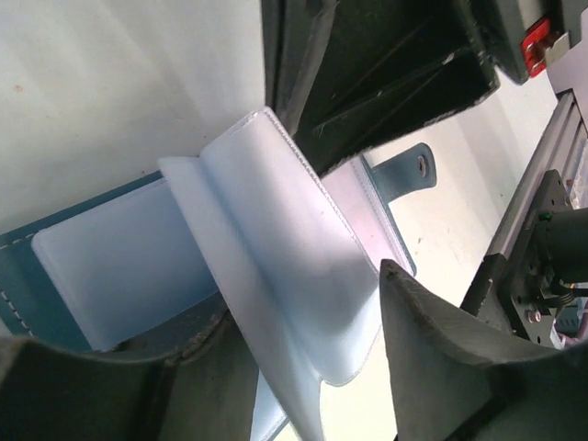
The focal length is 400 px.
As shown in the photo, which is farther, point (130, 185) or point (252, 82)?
point (252, 82)

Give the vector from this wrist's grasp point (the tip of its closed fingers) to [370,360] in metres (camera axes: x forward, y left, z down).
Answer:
(0.038, -0.026, 0.049)

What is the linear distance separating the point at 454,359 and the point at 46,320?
10.5 cm

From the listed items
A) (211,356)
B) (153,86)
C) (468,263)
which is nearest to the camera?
(211,356)

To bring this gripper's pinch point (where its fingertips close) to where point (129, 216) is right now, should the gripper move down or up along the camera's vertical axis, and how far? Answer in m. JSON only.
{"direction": "up", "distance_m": 0.019}

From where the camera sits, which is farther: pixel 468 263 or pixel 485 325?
pixel 468 263

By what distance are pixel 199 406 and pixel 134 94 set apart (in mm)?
112

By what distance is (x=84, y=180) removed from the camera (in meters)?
0.126

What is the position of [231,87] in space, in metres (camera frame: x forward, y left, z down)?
(0.167, 0.025, -0.055)

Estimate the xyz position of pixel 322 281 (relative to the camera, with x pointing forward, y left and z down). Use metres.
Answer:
(0.119, -0.009, 0.018)

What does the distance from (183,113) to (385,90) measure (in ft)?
0.253

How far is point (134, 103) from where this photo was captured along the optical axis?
141mm

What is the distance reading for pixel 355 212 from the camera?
0.595 feet

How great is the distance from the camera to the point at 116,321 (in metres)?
0.116

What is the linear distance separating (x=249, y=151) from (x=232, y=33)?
0.086 metres

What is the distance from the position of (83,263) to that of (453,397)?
3.96 inches

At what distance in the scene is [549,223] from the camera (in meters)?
0.315

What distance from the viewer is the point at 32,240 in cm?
11.1

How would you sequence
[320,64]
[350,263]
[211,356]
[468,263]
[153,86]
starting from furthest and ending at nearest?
[468,263] > [153,86] > [350,263] > [320,64] > [211,356]

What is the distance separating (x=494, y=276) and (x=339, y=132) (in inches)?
8.25

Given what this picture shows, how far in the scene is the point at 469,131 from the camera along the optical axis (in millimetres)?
298

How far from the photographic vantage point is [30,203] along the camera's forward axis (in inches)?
4.61

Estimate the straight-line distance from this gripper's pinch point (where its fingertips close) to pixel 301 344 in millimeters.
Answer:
33

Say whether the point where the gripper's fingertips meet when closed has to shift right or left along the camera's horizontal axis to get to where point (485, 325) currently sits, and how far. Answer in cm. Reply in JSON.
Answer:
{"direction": "right", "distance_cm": 3.0}

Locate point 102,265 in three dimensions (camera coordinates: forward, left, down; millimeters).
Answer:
(116, 54, 13)

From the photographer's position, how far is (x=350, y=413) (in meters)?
0.174

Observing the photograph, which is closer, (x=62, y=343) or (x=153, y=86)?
(x=62, y=343)
